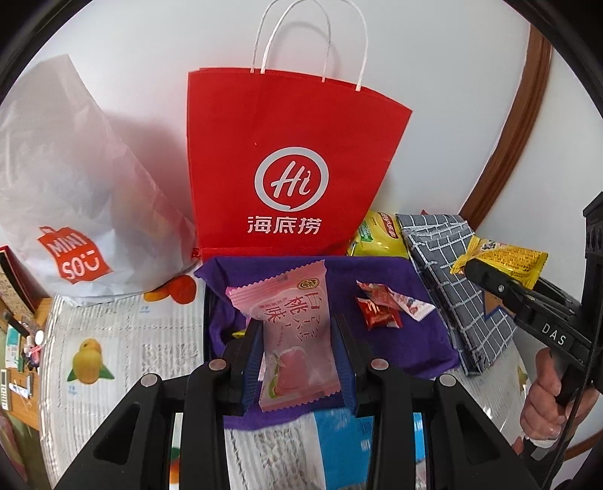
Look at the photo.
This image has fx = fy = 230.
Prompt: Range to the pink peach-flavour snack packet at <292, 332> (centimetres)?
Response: It's roughly 11.6 centimetres from the lens.

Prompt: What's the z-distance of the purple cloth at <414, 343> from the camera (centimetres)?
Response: It's 30.0 centimetres away.

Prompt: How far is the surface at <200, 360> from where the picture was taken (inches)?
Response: About 9.5 inches.

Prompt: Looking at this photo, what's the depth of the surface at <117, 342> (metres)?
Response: Estimated at 0.219 metres.

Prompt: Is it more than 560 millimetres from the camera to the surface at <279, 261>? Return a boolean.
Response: false

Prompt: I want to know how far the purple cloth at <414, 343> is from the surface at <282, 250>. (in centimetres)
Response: 24.2 centimetres

